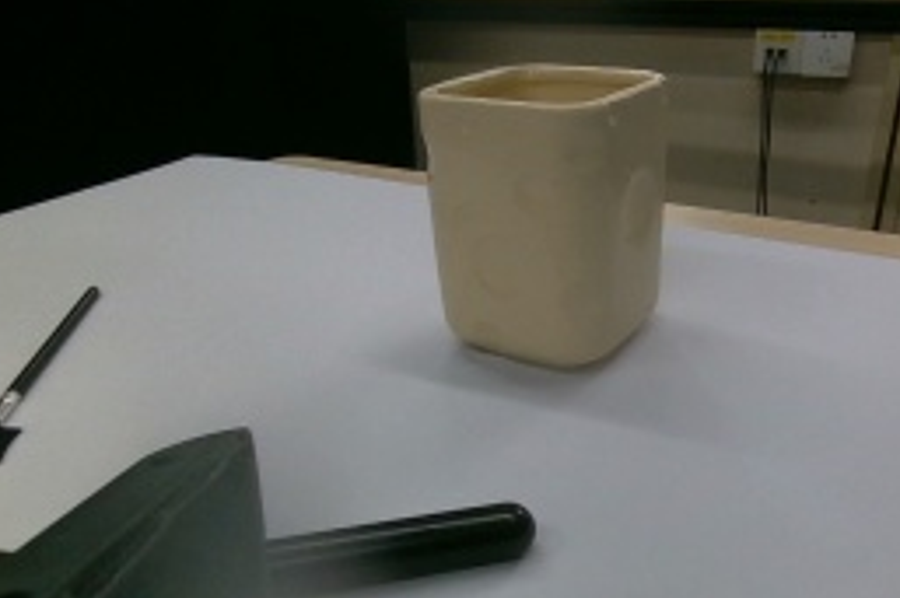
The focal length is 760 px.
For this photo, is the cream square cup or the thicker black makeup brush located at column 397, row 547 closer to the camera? The thicker black makeup brush is the nearer one.
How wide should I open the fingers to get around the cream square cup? 97 millimetres or so.
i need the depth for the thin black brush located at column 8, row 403 The camera is 313 millimetres from the thin black brush located at column 8, row 403.
